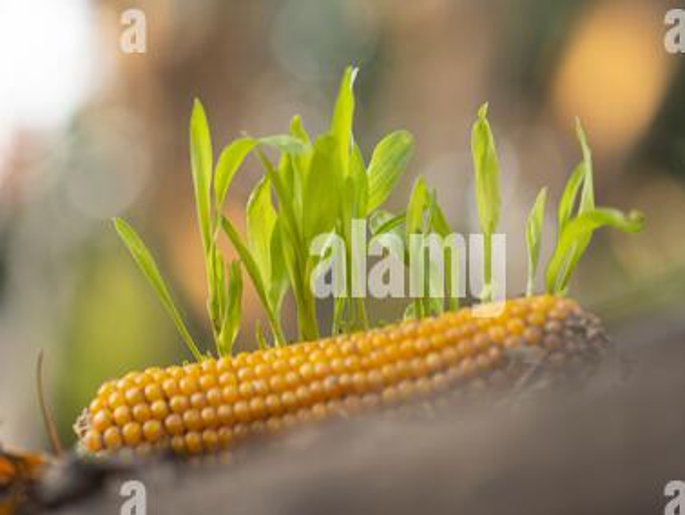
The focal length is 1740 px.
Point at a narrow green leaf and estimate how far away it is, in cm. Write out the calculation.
Location: (202, 171)
Edges: (196, 98), (207, 251)
Apparent size = √((207 - 196)² + (251 - 98)²) = 153 px
Actual size ≈ 5.2 cm
Distance from the camera = focal length × actual size / apparent size = 1740 × 5.2 / 153 = 59.1 cm
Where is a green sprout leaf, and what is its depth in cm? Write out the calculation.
Location: (486, 191)
Edges: (484, 104), (490, 300)
Apparent size = √((490 - 484)² + (300 - 104)²) = 196 px
Actual size ≈ 6.6 cm
Distance from the camera = focal length × actual size / apparent size = 1740 × 6.6 / 196 = 58.6 cm
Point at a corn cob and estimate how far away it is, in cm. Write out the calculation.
Location: (327, 376)
Edges: (77, 427), (595, 318)
Apparent size = √((595 - 77)² + (427 - 318)²) = 529 px
Actual size ≈ 16.3 cm
Distance from the camera = focal length × actual size / apparent size = 1740 × 16.3 / 529 = 53.6 cm
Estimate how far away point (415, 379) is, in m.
0.525
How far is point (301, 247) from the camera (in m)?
0.587
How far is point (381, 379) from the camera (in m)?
0.527
